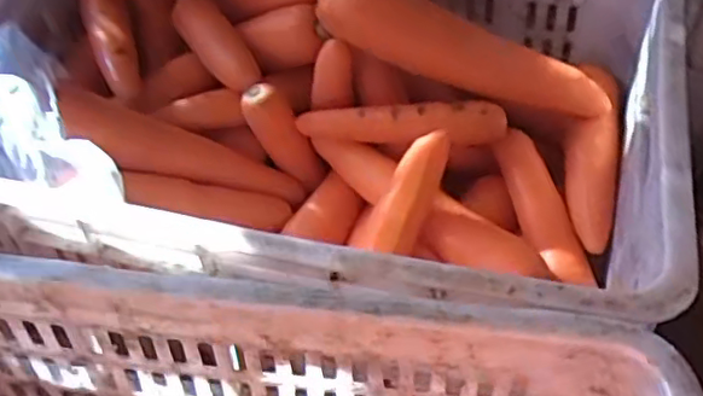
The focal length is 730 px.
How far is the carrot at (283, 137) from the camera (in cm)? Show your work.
Opposite edges: (252, 86), (314, 189)
Physical size ≈ 10.3 cm
Size in the image = √((314 − 252)² + (189 − 86)²) = 120 px
Depth = focal length × physical size ÷ size in the image = 730 × 10.3 ÷ 120 = 62.7 cm
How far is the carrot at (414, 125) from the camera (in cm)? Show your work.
Opposite edges: (298, 129), (507, 121)
Physical size ≈ 17.1 cm
Size in the image = √((507 − 298)² + (129 − 121)²) = 209 px
Depth = focal length × physical size ÷ size in the image = 730 × 17.1 ÷ 209 = 59.7 cm
